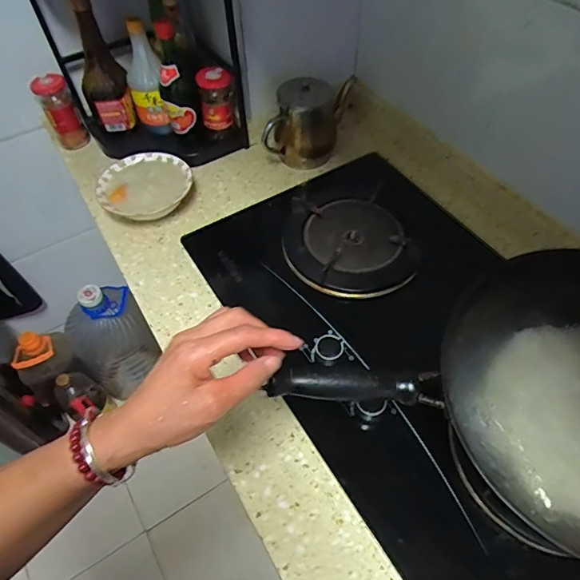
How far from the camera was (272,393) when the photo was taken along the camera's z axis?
0.435 meters

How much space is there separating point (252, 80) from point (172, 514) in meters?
1.153

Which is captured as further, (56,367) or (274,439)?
(56,367)

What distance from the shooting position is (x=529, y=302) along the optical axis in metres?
0.547

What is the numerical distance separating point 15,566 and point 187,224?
0.588 metres

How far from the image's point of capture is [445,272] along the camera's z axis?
0.713 m

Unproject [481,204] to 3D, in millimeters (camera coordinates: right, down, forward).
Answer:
(352, -157, 834)

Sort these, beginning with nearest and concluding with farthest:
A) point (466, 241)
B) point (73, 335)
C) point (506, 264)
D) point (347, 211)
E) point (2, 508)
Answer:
point (2, 508) → point (506, 264) → point (466, 241) → point (347, 211) → point (73, 335)

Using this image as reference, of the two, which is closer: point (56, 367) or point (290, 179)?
point (290, 179)

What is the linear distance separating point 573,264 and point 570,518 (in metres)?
0.274

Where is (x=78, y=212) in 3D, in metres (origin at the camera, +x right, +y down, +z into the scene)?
(-0.515, -0.188, 1.105)

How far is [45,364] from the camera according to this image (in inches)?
49.27

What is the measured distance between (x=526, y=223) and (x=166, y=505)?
1164 millimetres

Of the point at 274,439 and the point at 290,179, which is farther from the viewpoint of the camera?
the point at 290,179

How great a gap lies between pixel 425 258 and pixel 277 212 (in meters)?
0.308

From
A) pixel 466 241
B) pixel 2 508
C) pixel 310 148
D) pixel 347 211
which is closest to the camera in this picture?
pixel 2 508

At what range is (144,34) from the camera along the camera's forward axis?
0.879m

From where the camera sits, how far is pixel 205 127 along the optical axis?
36.02 inches

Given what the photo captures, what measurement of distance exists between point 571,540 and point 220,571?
1.064 m

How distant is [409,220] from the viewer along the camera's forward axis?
2.485 ft

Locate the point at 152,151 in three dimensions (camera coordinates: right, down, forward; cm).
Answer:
(-26.2, -26.5, 86.7)

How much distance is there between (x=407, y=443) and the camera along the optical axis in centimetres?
65.8

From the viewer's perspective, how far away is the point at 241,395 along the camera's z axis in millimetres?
345
